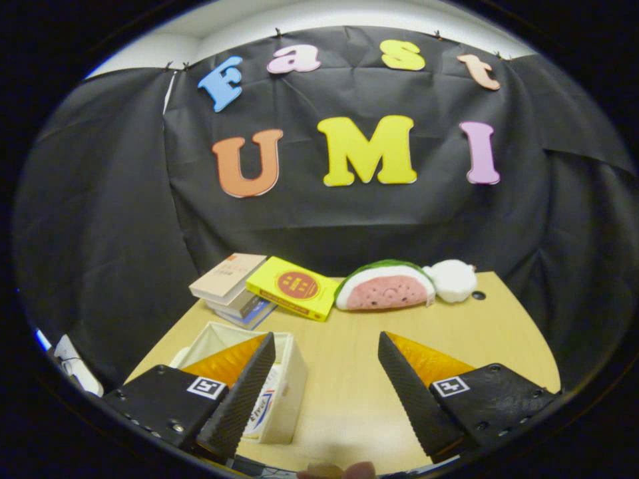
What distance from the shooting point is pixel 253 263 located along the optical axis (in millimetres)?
732

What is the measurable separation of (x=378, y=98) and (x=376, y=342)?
93.0 centimetres

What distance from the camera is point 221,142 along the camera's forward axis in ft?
2.578

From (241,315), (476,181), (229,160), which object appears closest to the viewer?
(241,315)

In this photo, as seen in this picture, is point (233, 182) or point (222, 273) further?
point (233, 182)

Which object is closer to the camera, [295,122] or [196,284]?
[196,284]

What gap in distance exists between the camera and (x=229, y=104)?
28.16 inches

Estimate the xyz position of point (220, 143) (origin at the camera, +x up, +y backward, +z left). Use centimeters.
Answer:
(48.9, -78.8, 44.5)

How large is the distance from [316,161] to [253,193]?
0.300m

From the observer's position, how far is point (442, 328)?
0.467m

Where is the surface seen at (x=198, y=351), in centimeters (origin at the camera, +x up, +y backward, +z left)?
(-25.8, -32.4, 25.1)

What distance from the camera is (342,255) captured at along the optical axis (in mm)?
866

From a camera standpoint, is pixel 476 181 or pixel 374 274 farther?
pixel 476 181

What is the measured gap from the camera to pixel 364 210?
0.792m

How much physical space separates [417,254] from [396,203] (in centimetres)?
25.8

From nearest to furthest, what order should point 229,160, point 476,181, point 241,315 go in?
point 241,315 < point 476,181 < point 229,160

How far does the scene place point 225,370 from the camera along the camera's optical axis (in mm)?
89

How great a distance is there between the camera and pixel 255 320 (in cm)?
57.6

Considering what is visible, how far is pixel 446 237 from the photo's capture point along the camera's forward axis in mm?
769

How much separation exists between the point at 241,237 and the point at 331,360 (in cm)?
70.6

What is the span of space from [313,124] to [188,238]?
0.859 m

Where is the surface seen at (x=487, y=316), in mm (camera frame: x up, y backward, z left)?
(-266, -453, -502)

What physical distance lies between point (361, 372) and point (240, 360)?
1.343 ft
